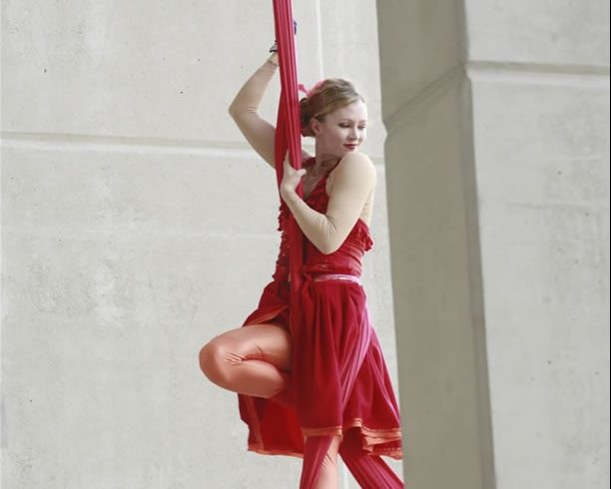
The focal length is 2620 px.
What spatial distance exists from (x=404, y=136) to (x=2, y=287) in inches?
256

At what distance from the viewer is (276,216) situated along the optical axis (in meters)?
12.7

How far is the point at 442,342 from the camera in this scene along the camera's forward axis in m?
5.26

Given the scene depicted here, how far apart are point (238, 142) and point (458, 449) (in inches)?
301

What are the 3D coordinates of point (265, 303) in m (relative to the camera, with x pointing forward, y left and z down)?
(8.82, 0.14, 0.20)

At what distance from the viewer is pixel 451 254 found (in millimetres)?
5216

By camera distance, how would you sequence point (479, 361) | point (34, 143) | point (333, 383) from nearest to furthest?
point (479, 361)
point (333, 383)
point (34, 143)

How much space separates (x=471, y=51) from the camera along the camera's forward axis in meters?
5.18

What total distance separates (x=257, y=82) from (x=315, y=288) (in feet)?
3.55

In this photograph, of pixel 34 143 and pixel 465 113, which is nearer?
pixel 465 113

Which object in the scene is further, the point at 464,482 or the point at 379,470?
the point at 379,470

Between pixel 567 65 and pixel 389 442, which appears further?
pixel 389 442

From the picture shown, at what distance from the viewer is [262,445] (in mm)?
8705

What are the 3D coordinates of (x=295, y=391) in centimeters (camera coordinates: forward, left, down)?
(840, 3, 47)

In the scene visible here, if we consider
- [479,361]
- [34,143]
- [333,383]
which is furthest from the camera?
[34,143]

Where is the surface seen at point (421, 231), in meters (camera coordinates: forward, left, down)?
(5.49, -0.24, -0.03)

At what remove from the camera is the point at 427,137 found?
5.46m

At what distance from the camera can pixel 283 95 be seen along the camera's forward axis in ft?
27.8

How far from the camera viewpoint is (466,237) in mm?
5118

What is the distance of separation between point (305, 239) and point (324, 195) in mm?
159

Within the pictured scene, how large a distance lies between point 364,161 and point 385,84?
2751mm

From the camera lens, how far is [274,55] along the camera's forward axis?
9.29m

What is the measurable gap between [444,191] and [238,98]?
13.9 feet
